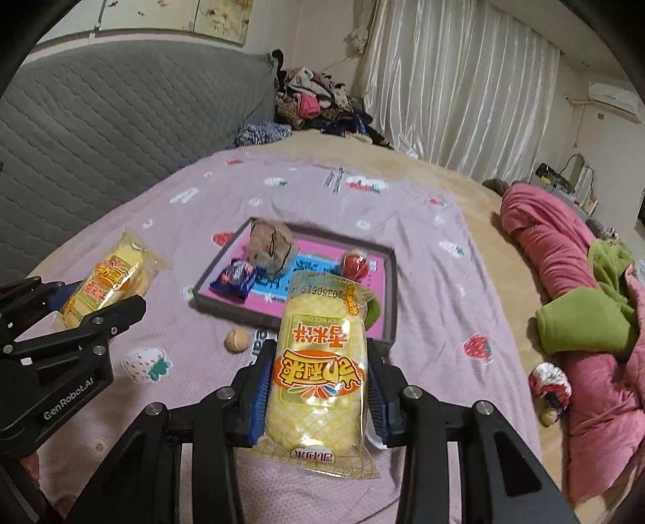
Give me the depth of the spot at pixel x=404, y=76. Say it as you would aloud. one hundred sixty-six centimetres
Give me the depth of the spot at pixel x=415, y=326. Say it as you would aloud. thirty-eight centimetres
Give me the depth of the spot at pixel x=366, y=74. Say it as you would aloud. one hundred seventy-seven centimetres
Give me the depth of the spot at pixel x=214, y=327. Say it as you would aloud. thirty-three centimetres
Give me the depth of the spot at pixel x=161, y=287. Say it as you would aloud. thirty-six centimetres
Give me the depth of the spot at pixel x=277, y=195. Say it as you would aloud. sixty-two centimetres
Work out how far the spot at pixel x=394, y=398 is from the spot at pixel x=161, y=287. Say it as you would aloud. forty-one centimetres
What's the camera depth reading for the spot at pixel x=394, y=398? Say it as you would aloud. eight centimetres
